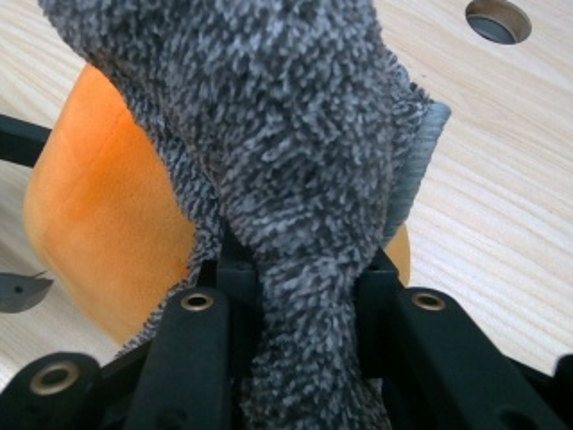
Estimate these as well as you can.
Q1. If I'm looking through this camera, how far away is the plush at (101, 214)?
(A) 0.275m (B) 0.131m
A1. (B)

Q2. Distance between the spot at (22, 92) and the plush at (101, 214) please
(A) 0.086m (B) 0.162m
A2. (B)

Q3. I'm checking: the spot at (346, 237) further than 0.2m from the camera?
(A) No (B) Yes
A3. (A)

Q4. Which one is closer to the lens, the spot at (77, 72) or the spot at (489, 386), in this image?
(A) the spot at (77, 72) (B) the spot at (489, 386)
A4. (B)

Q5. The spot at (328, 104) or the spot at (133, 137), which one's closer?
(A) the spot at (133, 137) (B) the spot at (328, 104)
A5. (B)

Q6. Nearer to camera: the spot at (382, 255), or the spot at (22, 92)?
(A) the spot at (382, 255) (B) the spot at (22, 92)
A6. (A)

